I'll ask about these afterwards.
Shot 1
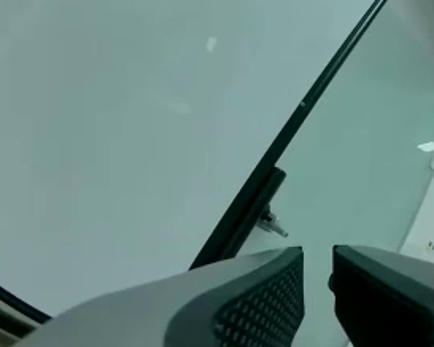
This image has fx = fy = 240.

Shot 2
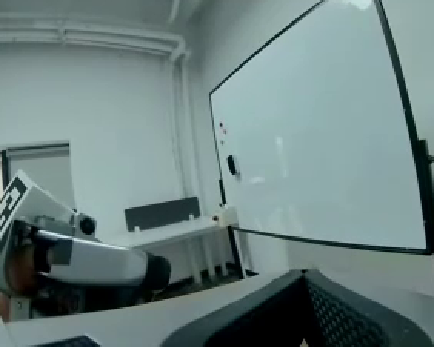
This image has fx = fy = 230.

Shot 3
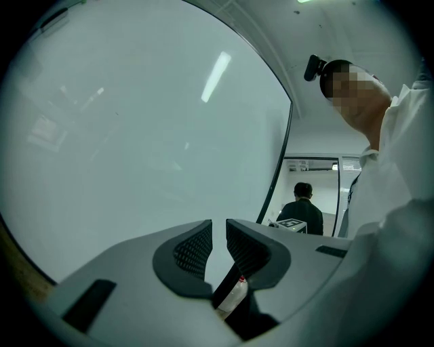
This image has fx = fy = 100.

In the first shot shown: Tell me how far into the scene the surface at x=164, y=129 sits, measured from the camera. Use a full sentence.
Along the camera's viewing axis, the surface at x=164, y=129 is 29.3 cm out.
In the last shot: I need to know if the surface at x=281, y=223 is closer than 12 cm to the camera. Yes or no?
No.
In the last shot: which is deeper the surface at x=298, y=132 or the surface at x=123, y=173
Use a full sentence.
From the camera's viewpoint, the farther of the surface at x=298, y=132 and the surface at x=123, y=173 is the surface at x=298, y=132.
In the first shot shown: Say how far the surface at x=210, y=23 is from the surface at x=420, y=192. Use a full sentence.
distance from the surface at x=210, y=23 to the surface at x=420, y=192 is roughly 145.2 cm
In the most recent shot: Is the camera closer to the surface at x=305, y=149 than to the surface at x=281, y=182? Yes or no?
Yes.
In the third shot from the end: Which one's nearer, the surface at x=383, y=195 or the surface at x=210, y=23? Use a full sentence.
For the surface at x=383, y=195 versus the surface at x=210, y=23, closer to the camera is the surface at x=210, y=23.
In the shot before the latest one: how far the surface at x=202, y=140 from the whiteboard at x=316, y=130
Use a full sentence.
From the surface at x=202, y=140 to the whiteboard at x=316, y=130 it is 227.5 cm.
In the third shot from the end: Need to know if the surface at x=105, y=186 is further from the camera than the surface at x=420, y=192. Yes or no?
No.
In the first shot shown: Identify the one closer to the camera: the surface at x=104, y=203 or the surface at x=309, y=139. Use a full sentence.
Between the surface at x=309, y=139 and the surface at x=104, y=203, the nearer to the camera turns out to be the surface at x=104, y=203.
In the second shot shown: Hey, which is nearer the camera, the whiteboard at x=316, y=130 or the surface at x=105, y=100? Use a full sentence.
Out of the whiteboard at x=316, y=130 and the surface at x=105, y=100, closest to the camera is the whiteboard at x=316, y=130.
